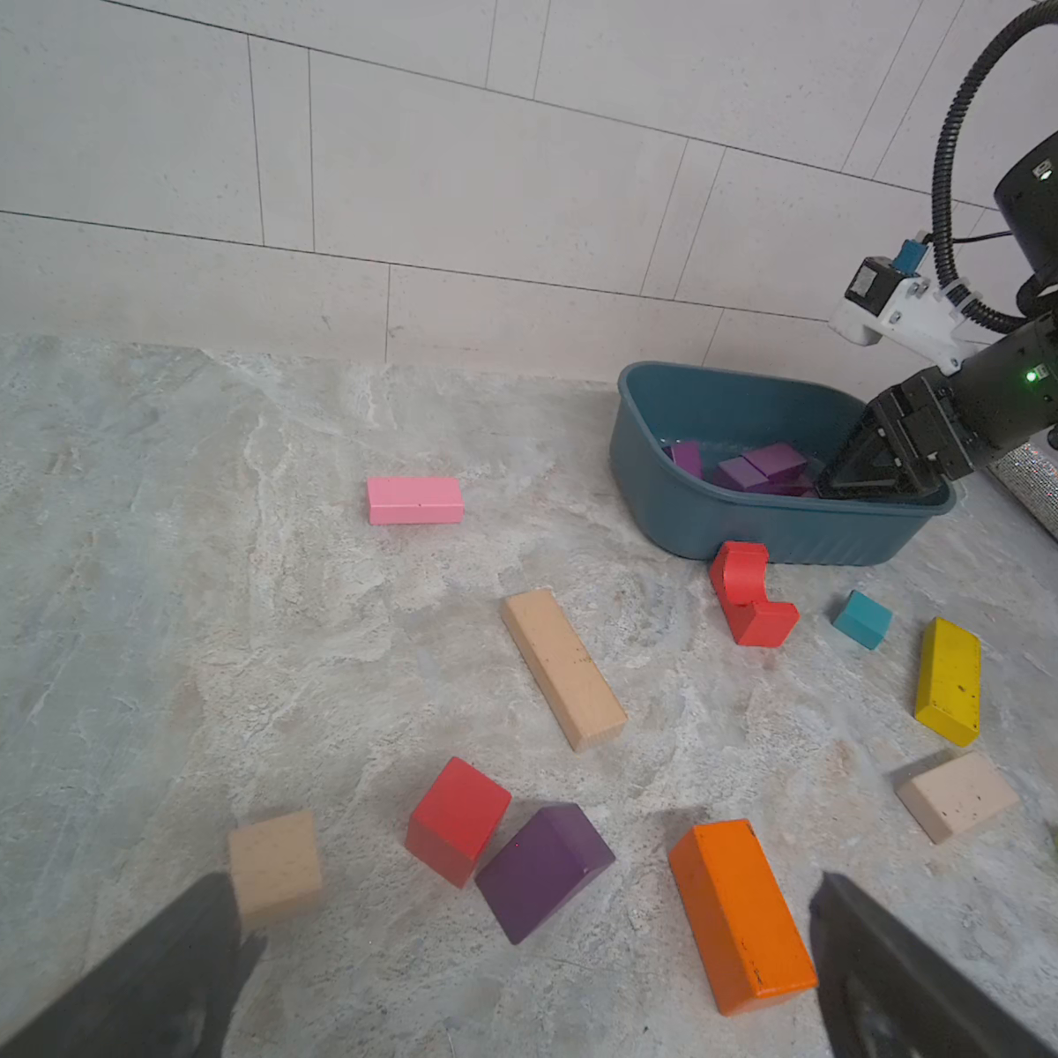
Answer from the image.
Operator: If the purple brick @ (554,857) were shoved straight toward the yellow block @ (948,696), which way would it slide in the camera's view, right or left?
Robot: right
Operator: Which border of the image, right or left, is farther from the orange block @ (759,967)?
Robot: left
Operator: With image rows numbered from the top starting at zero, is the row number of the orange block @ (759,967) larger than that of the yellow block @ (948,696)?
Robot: yes
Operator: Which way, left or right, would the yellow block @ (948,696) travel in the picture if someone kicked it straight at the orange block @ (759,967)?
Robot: left
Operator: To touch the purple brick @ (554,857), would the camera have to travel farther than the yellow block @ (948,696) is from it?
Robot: no
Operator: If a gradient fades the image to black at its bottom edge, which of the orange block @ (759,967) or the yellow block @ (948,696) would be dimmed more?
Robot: the orange block
